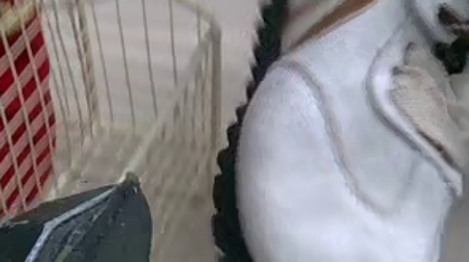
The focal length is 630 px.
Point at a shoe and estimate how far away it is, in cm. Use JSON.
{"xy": [339, 184], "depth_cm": 14.5}
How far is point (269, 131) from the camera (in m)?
0.147
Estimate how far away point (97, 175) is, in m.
0.335
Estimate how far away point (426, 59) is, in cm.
17.1
